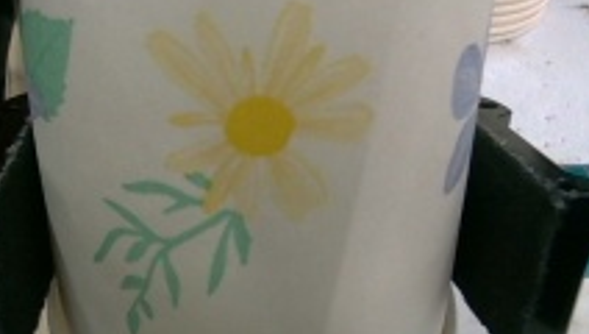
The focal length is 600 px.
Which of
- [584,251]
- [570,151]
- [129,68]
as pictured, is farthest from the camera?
[570,151]

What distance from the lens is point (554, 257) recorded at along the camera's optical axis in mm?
87

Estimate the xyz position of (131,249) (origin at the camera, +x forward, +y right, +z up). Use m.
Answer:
(0.077, -0.021, -0.011)

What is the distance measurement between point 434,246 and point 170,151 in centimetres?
4.1

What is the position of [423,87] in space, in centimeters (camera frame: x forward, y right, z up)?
(7.6, 1.5, 1.0)

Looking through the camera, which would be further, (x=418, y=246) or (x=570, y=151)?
(x=570, y=151)

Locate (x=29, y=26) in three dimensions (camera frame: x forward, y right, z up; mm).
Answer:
(73, -34, 18)

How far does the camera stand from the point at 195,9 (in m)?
0.065

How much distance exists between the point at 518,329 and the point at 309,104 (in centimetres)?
4.8

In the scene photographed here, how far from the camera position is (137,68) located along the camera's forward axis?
0.221ft

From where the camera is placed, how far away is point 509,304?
9.5cm

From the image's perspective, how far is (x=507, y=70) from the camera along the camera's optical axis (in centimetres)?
27.8

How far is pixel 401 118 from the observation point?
2.98 inches

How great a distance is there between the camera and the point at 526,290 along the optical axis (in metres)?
0.091

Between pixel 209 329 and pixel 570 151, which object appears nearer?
pixel 209 329

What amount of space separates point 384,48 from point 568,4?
280mm

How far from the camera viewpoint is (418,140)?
7.9cm

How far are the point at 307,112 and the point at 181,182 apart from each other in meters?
0.017

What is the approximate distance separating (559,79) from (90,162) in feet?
0.802

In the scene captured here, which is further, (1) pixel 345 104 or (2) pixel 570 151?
(2) pixel 570 151

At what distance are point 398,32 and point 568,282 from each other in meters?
0.044

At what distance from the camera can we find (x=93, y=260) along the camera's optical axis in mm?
81

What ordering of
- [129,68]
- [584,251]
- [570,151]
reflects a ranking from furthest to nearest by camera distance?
[570,151] → [584,251] → [129,68]
